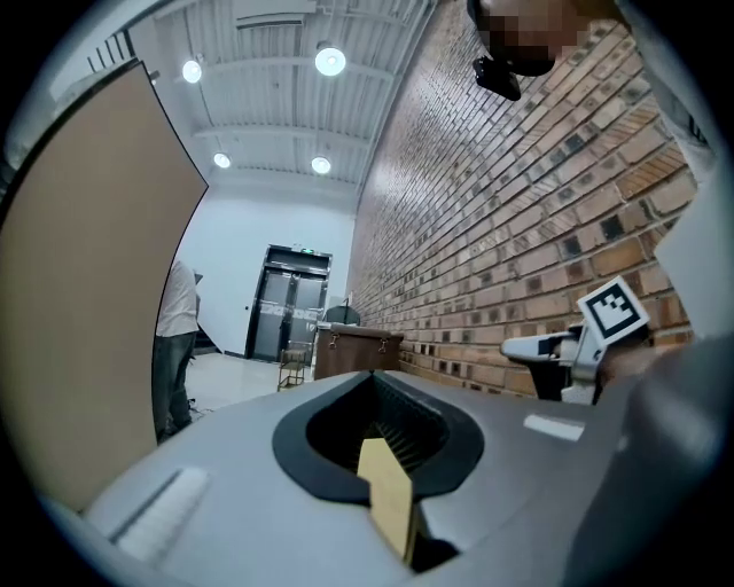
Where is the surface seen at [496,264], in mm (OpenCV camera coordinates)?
(403, -83, 471)

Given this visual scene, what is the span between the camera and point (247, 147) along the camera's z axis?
3545 mm

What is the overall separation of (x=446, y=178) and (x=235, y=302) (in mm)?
4960

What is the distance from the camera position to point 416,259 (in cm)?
101.0

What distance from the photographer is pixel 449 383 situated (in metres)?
0.575

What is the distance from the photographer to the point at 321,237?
477.6 cm

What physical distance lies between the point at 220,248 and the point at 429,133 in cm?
540.6

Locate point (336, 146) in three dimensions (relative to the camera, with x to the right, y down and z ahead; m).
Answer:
(-0.869, -3.975, 3.902)

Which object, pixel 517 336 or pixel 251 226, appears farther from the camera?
pixel 251 226

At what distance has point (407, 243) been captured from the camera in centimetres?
116.5

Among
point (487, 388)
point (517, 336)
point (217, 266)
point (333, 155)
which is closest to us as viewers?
point (517, 336)

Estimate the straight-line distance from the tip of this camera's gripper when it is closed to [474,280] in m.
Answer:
0.583

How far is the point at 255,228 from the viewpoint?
4.264 meters

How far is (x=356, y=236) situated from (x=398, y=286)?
10.759 ft

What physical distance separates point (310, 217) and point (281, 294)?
2.405m

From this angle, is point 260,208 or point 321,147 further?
point 260,208

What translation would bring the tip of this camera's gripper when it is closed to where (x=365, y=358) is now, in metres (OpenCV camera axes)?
(-0.021, 0.249, 0.630)

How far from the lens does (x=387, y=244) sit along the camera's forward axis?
1623 mm

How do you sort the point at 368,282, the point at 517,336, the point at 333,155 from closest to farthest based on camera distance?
the point at 517,336 < the point at 368,282 < the point at 333,155

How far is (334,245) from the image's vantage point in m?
4.833

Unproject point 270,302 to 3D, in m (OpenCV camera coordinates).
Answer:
(-2.544, 0.299, 4.132)

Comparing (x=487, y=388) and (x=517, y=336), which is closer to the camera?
(x=517, y=336)

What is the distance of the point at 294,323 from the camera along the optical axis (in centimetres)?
419.9

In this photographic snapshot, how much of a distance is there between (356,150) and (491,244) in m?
5.233

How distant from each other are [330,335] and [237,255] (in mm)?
4849

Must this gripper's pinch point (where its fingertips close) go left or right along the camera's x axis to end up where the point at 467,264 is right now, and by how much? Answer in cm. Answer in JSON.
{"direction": "right", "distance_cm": 36.7}

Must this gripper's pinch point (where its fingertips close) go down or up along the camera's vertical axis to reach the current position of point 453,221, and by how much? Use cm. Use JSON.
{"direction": "up", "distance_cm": 36.2}
